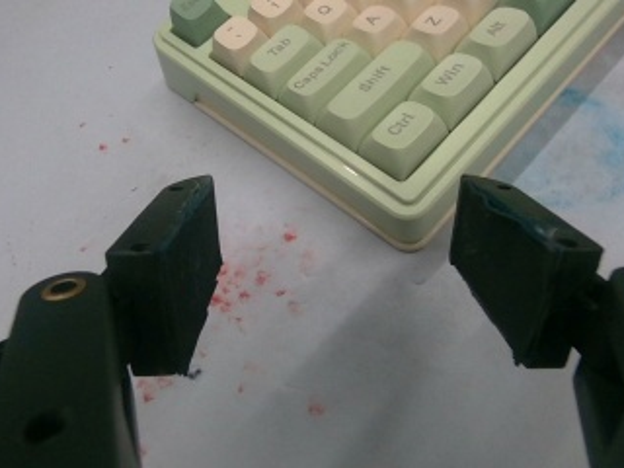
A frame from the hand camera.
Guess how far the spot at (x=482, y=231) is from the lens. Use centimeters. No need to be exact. 9 centimeters
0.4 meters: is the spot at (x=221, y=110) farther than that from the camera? no
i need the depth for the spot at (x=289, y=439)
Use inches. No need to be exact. 5 inches
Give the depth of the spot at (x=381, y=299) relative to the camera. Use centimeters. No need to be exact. 13 centimeters
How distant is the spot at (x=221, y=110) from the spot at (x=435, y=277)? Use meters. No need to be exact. 0.11 meters
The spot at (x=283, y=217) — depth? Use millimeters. 156 millimeters
